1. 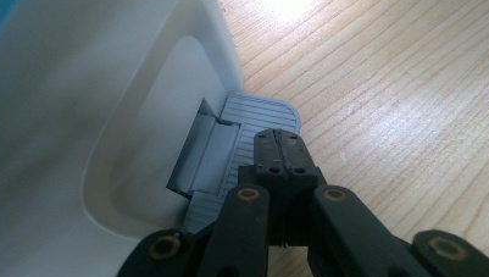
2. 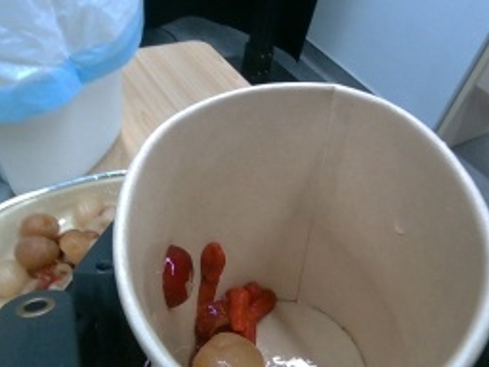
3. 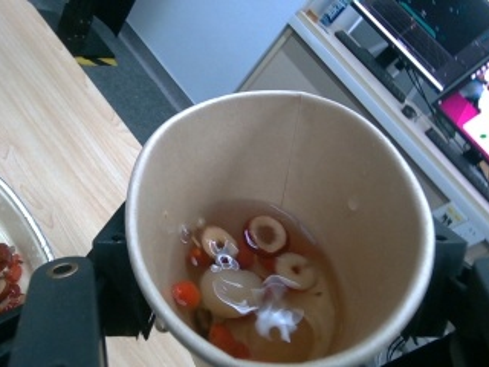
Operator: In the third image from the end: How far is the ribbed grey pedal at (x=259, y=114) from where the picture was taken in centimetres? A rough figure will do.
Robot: Around 13 cm
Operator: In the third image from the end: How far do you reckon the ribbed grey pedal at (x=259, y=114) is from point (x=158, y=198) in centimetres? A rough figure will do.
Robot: Around 6 cm
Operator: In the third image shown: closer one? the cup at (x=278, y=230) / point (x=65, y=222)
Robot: The cup at (x=278, y=230)
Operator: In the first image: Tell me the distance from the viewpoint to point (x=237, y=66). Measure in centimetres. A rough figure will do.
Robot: Around 13 cm
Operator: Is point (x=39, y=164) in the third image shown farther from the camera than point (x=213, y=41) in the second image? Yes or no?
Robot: No
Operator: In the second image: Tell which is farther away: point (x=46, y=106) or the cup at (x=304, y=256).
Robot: Point (x=46, y=106)
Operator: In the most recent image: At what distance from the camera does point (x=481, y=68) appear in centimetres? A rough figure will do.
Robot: Around 139 cm
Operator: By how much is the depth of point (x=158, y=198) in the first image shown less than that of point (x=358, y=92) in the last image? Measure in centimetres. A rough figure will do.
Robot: 118 cm
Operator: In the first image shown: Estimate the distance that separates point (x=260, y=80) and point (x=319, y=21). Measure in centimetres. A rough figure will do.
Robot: Around 5 cm
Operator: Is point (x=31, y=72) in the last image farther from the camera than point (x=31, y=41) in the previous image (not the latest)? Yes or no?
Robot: Yes
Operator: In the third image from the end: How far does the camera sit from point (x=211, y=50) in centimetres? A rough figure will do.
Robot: Around 11 cm
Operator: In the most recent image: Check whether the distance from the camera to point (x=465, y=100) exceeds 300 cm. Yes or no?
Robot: No
